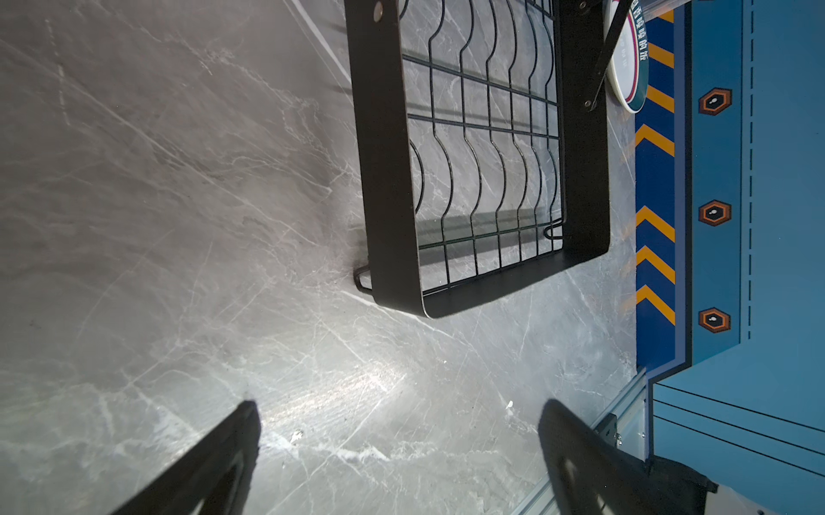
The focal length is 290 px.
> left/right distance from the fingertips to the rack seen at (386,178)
Left: 10 mm.
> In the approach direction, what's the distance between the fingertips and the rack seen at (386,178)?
97 mm.
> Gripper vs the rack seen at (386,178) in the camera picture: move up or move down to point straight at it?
Up.
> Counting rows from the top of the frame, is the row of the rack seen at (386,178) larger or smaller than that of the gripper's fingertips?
Smaller.
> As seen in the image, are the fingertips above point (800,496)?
Yes.
